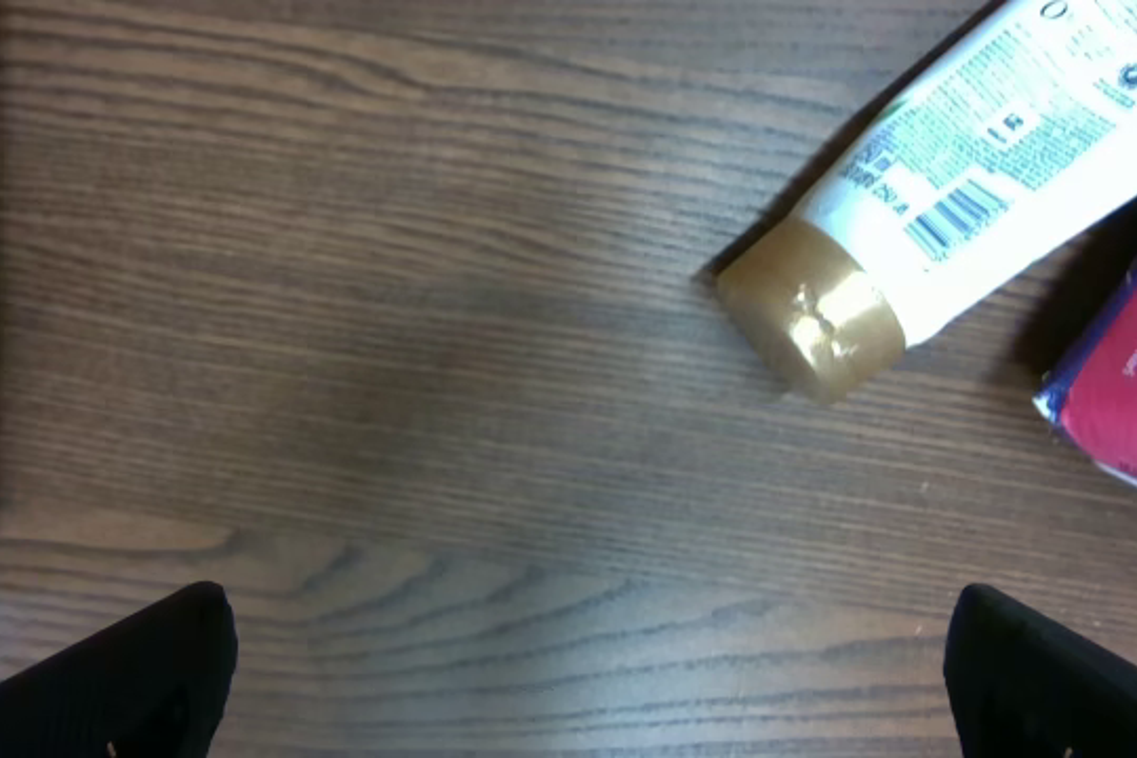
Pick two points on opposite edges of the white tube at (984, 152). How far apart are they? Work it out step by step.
True span ≈ 5.8 cm
Edges: (926, 68), (1052, 250)
Span in the image = √((1052 - 926)² + (250 - 68)²) = 221 px
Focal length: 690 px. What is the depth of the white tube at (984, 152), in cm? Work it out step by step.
Depth = focal length × true span / span in the image = 690 × 5.8 / 221 = 18.1 cm
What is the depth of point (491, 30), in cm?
20.5
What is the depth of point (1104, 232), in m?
0.209
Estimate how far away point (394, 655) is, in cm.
23.9
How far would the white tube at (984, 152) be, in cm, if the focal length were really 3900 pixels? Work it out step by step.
Depth = focal length × true span / span in the image = 3900 × 5.8 / 221 = 102.4 cm
